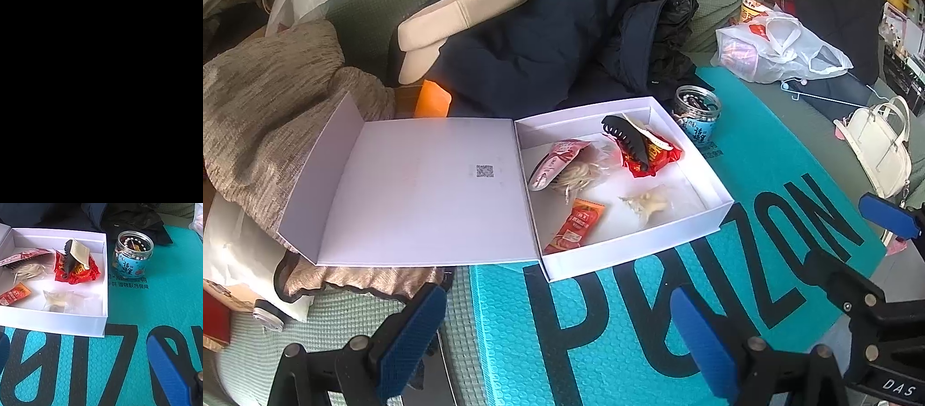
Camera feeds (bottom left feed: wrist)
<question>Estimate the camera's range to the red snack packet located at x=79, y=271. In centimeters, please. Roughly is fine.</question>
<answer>Looks like 38cm.</answer>
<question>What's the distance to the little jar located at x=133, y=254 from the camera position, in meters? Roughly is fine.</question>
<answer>It's about 0.37m away.</answer>
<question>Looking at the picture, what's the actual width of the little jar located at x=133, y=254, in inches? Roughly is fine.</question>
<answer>It's about 3in across.</answer>
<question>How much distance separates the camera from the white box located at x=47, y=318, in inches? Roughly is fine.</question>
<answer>The white box located at x=47, y=318 sits about 12in away.</answer>
